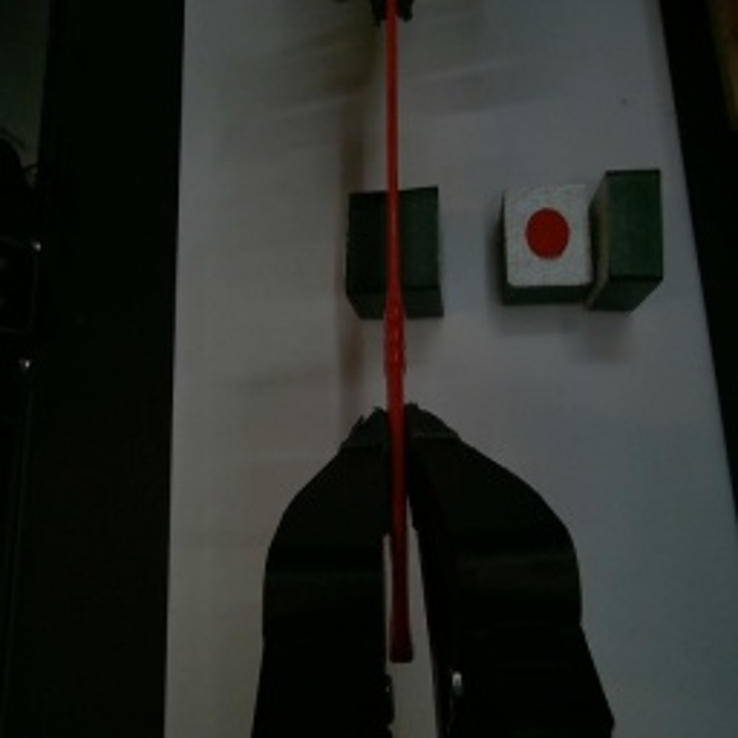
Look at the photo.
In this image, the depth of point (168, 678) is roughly 23.6 cm.
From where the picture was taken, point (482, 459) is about 9.7 cm away.
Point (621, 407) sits 21.3 cm from the camera.
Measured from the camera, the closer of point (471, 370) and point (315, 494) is point (315, 494).
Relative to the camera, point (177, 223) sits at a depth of 27.6 cm.
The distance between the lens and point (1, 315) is 27.2 cm.
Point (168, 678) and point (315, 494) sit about 20.4 cm from each other.
